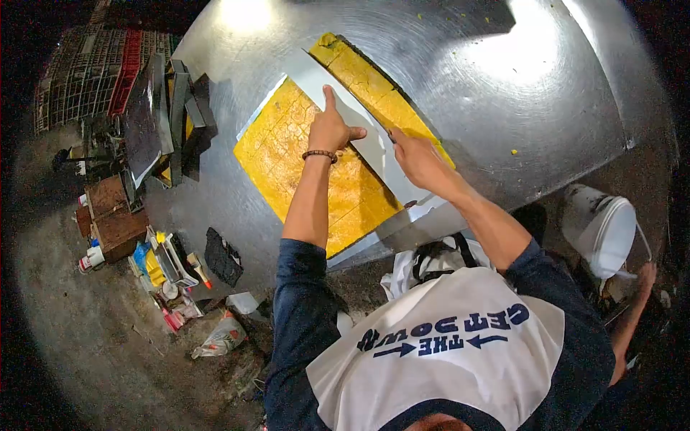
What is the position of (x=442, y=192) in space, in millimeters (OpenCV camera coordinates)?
(138, -33, 308)

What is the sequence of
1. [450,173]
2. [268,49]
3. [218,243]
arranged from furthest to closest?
[218,243] → [268,49] → [450,173]

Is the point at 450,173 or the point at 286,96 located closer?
the point at 450,173

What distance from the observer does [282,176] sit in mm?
545

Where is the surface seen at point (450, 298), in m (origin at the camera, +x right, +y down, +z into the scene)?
(0.148, 0.124, 0.285)

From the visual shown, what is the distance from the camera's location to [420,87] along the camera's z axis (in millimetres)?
396

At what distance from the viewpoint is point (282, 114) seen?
482 millimetres

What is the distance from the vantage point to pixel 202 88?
1.794 ft

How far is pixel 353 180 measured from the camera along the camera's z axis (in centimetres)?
48.6

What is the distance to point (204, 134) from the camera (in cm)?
60.3

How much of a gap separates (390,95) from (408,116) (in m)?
0.057

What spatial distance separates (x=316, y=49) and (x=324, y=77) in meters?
0.088

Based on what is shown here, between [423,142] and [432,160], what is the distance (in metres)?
0.038

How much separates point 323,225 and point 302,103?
0.300m

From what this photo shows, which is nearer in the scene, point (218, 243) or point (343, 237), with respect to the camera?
point (343, 237)

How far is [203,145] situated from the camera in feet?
2.044

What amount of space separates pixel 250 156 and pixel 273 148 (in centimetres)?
8.6

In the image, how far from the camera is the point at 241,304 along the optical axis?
1.726 meters

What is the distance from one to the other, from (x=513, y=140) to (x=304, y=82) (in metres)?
0.479

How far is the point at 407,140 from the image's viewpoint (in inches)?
13.17

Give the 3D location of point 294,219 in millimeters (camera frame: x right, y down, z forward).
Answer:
(-86, 8, 334)

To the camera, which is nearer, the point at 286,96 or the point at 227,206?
the point at 286,96

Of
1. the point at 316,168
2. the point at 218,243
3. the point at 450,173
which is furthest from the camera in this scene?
the point at 218,243
